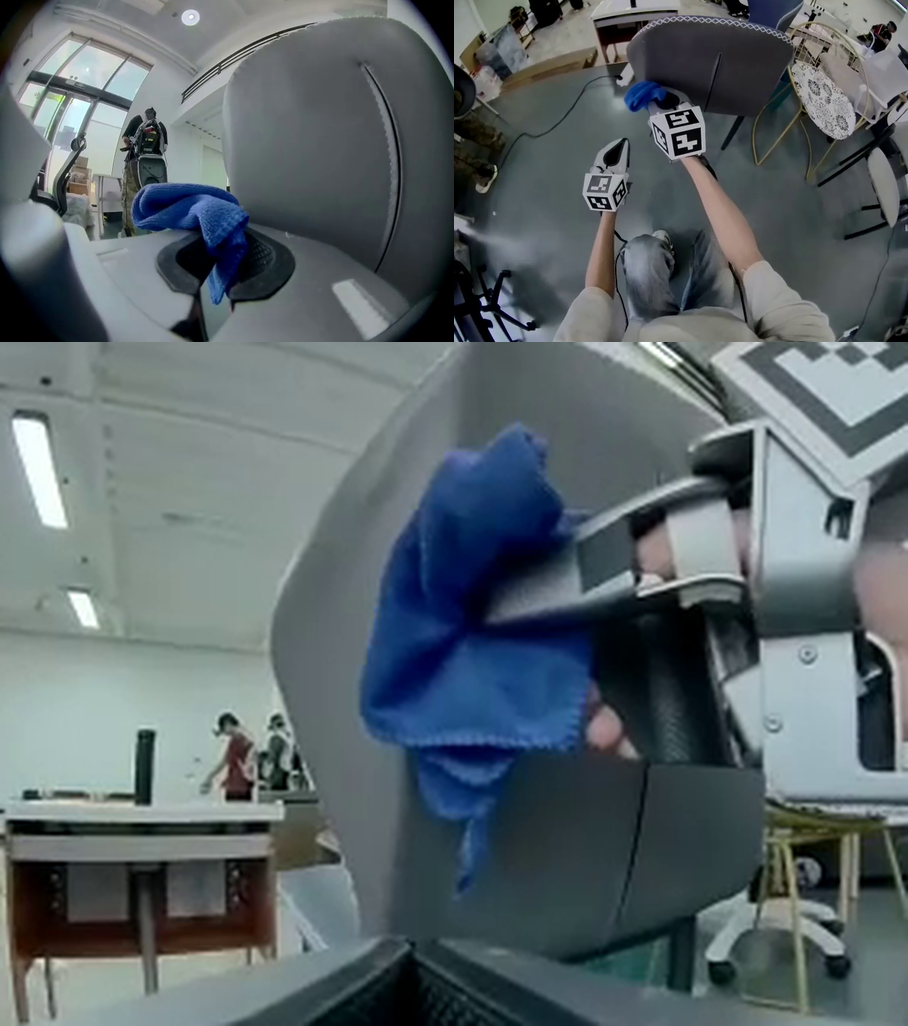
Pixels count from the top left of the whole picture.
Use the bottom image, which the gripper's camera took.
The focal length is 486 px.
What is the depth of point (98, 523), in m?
3.378
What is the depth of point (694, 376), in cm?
304.5
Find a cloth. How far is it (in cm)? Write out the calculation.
Pixel: (468, 630)
Endpoints: (366, 664), (590, 649)
Span in the image = √((590 - 366)² + (664 - 649)²) = 225 px
Actual span ≈ 9.1 cm
Depth = focal length · actual span / span in the image = 486 · 9.1 / 225 = 19.7 cm
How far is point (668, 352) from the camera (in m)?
2.886
